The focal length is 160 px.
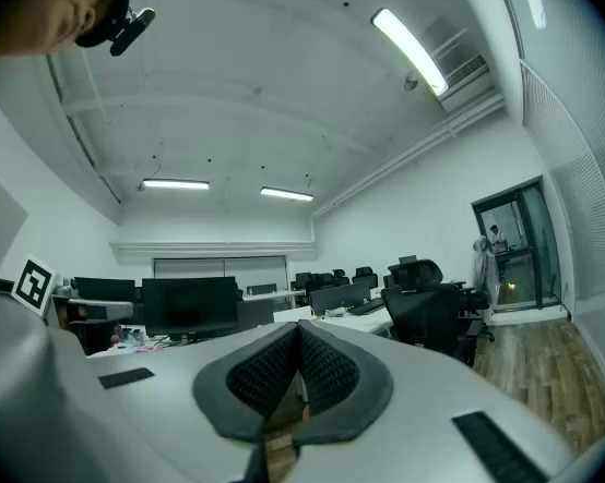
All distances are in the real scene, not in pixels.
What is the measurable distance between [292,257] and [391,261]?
2.813 metres

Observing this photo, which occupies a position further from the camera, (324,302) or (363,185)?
(363,185)

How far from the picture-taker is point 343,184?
163.25 inches

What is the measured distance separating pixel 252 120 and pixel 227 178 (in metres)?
1.606

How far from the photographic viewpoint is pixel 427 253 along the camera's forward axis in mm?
2446

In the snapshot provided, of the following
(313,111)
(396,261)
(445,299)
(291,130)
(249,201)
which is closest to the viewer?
(445,299)

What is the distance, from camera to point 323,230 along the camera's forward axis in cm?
488.2

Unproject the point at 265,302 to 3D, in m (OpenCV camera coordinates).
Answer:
(-0.299, 0.503, 1.287)

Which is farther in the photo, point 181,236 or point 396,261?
point 181,236

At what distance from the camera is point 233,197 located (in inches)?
166.76

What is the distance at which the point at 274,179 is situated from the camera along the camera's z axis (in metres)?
3.699

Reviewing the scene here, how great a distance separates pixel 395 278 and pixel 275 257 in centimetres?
406.6

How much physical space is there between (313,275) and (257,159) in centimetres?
304.2

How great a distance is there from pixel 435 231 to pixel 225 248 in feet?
14.600

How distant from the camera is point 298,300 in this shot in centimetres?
417.5

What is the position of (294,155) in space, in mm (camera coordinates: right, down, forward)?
(-161, -1713, 3029)

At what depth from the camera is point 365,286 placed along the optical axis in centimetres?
183.8

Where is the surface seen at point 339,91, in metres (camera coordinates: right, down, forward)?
(0.525, -2.138, 1.809)

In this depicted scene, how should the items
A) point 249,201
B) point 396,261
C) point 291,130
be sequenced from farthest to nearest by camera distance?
point 249,201 > point 396,261 > point 291,130

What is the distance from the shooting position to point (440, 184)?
7.209 ft

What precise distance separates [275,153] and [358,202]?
2.171m

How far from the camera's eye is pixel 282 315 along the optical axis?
1699mm
